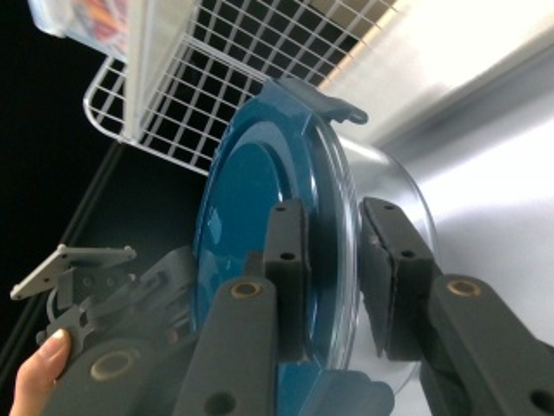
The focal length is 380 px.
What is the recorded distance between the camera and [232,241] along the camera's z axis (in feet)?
0.684

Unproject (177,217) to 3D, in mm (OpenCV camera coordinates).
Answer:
(-365, 35, 1414)

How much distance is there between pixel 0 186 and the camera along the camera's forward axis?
48.51 inches

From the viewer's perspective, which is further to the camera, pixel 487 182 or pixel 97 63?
pixel 97 63

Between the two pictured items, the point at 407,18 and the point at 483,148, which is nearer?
the point at 483,148

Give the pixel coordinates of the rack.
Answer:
(217, 78)

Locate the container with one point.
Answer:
(253, 189)

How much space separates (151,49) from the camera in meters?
0.273

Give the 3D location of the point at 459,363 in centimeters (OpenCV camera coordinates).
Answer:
(2.7, 2.3, 5.3)

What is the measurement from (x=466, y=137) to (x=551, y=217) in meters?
0.075

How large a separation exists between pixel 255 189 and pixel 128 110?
217mm

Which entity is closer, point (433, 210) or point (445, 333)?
point (445, 333)

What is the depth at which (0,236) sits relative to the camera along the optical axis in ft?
3.960

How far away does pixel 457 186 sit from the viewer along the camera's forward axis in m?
0.196

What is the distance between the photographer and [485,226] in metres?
0.169

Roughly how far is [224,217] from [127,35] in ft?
0.528

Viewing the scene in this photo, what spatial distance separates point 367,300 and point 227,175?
0.463 feet

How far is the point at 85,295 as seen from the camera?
0.927 feet

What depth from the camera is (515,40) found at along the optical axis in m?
0.176
